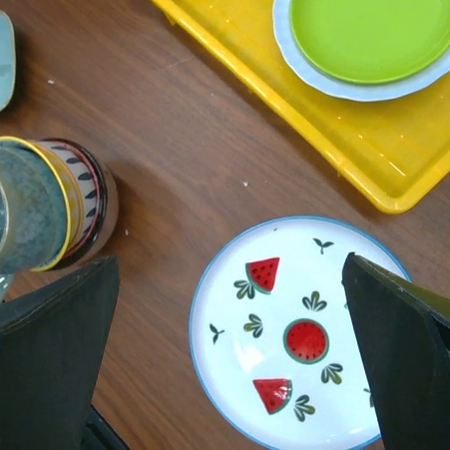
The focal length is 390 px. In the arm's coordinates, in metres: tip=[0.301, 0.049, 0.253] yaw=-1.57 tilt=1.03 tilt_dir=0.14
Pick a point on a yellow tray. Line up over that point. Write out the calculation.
Yellow tray: pixel (397, 146)
Where the gripper would land: (286, 269)
Gap right in the image ≈ 0.105 m
Gap up in the image ≈ 0.114 m
Image right, in the arm's axes = (cos(yaw), sin(yaw)) = (cos(-1.57), sin(-1.57)) = (0.001, -1.000)
Image up, in the arm's axes = (-sin(yaw), cos(yaw)) = (1.000, 0.001)
Move = gap right × image right + gap up × image up = 0.105 × (0.001, -1.000) + 0.114 × (1.000, 0.001) = (0.114, -0.105) m
Goal = tip + move = (0.301, 0.049) + (0.114, -0.105) = (0.415, -0.056) m
Length of the move = √(0.114² + (-0.105)²) = 0.155 m
Already lined up (within 0.02 m)? 0.155 ≥ 0.02, so no
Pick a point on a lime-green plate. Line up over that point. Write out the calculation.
Lime-green plate: pixel (368, 26)
Where the gripper would land: (286, 269)
Gap right in the image ≈ 0.081 m
Gap up in the image ≈ 0.218 m
Image right, in the arm's axes = (cos(yaw), sin(yaw)) = (cos(-1.57), sin(-1.57)) = (0.001, -1.000)
Image up, in the arm's axes = (-sin(yaw), cos(yaw)) = (1.000, 0.001)
Move = gap right × image right + gap up × image up = 0.081 × (0.001, -1.000) + 0.218 × (1.000, 0.001) = (0.218, -0.081) m
Goal = tip + move = (0.301, 0.049) + (0.218, -0.081) = (0.519, -0.032) m
Length of the move = √(0.218² + (-0.081)²) = 0.233 m
Already lined up (within 0.02 m)? 0.233 ≥ 0.02, so no
